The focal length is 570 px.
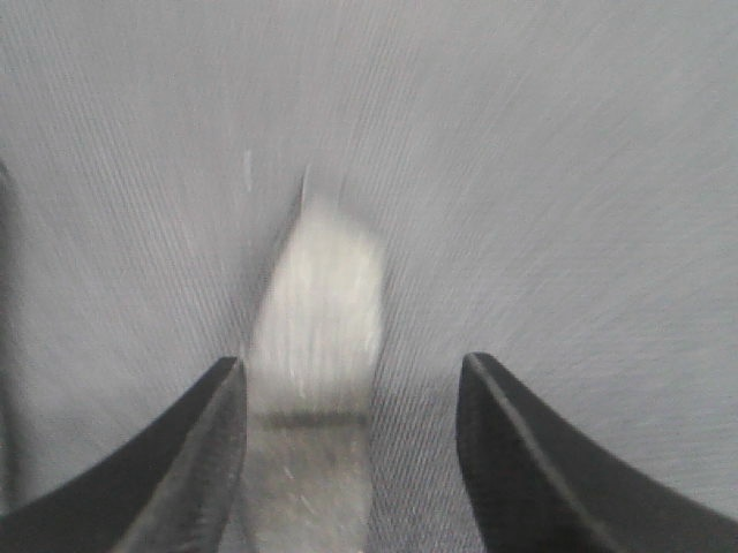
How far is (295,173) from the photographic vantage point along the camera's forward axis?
174 mm

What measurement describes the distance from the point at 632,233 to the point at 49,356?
0.608ft

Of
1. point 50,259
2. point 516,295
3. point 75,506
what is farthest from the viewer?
point 516,295

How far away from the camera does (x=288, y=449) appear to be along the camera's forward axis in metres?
0.161

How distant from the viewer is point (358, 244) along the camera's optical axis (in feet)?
0.568

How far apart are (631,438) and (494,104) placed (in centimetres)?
12.0

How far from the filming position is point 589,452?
0.082 meters

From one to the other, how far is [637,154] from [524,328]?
73 millimetres

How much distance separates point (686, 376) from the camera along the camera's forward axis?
0.196 m

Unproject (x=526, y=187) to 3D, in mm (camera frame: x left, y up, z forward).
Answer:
(-56, 21, 187)

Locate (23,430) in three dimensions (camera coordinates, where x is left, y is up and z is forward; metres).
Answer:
(0.090, -0.049, 0.156)

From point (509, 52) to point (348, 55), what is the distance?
0.177 ft

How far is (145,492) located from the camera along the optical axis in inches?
2.85

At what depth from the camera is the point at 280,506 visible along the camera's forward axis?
0.526 feet

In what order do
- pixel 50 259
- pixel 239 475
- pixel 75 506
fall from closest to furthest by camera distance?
pixel 75 506 < pixel 239 475 < pixel 50 259

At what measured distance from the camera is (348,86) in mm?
178

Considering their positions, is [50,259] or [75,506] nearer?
[75,506]

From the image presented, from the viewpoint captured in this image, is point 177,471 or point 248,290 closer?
point 177,471

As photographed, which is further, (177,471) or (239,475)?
(239,475)

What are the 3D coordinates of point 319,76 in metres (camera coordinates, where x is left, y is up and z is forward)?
(0.011, 0.054, 0.177)

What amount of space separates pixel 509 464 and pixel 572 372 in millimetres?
107

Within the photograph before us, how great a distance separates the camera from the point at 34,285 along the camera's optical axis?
6.27 inches

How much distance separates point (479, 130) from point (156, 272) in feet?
0.361
